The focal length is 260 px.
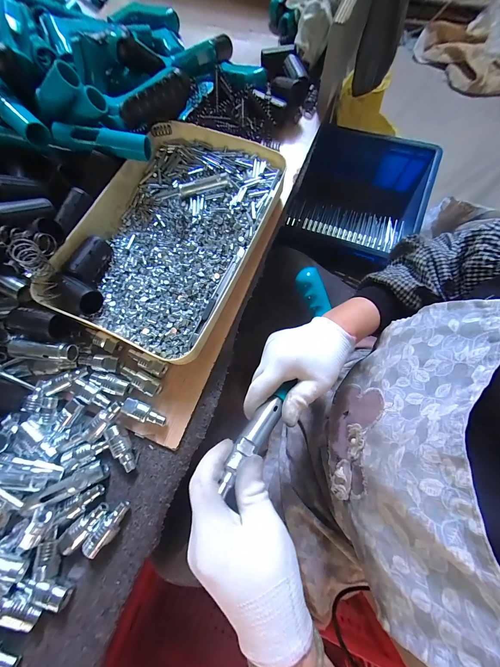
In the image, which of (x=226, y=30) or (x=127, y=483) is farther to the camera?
(x=226, y=30)

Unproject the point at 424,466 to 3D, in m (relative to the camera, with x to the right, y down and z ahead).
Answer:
(0.112, 0.085, 0.167)

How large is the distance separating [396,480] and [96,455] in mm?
300

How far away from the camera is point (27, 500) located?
0.269 metres

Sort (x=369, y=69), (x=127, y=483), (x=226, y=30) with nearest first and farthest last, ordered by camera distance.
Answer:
(x=127, y=483), (x=226, y=30), (x=369, y=69)

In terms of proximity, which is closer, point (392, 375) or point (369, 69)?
point (392, 375)

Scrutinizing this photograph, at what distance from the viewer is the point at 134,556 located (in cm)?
27.6

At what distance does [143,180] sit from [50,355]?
290 millimetres

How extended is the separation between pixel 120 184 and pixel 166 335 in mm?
253

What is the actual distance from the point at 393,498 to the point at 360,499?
40 mm

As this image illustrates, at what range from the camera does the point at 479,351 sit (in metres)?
0.191

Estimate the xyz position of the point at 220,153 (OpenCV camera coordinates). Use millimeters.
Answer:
(-45, -271, 393)

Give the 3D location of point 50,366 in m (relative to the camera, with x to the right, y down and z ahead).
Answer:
(-0.246, 0.041, 0.321)

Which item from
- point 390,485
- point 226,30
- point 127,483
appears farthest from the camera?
point 226,30

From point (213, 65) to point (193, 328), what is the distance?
45.9cm

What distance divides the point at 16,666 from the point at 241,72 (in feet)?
2.637

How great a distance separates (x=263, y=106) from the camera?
41.5cm

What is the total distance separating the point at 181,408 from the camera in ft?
1.022

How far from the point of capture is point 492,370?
17.3cm

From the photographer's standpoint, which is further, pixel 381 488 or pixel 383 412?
pixel 383 412

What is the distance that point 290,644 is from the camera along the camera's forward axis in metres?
0.169

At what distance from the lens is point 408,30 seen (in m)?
1.235

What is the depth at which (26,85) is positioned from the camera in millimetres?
343
